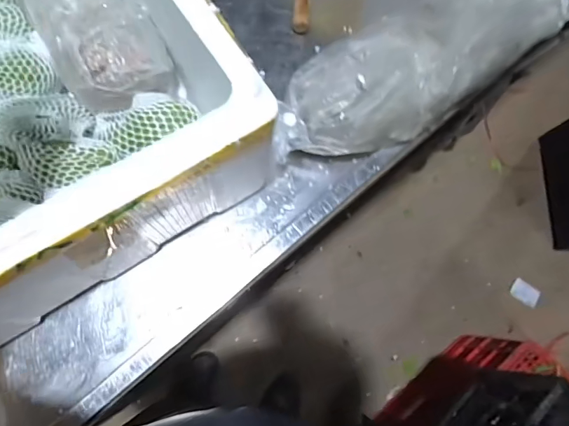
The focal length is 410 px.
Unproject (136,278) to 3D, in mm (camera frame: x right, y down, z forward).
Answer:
(-177, 77, 476)

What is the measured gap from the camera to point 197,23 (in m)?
0.334

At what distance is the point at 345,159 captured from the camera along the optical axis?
0.531m

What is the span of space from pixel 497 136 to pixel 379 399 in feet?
2.916

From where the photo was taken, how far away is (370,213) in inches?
48.62

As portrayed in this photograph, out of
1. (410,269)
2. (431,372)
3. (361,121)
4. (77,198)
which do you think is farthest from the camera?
(410,269)

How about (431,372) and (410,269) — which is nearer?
(431,372)

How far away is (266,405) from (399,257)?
574 millimetres

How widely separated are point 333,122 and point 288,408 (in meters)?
0.917

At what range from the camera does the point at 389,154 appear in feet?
1.688

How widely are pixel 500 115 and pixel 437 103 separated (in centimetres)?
98.5

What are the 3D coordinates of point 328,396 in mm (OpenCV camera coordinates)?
(124, 526, 1190)

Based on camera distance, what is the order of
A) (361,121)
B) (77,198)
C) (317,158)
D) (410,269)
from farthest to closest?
(410,269) → (317,158) → (361,121) → (77,198)

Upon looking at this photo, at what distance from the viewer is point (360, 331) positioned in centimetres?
124.2

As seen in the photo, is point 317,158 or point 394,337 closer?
point 317,158

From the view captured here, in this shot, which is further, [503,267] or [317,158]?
[503,267]

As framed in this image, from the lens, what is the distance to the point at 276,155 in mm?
463

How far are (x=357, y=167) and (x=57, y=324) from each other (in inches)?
15.77

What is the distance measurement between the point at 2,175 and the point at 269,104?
12.41 inches

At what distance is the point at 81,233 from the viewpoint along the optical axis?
0.302m

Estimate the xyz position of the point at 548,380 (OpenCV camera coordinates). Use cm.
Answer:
(41.5, 26.6, 68.6)

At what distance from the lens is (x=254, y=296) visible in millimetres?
1167

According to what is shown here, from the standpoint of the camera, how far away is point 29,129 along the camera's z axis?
0.433m
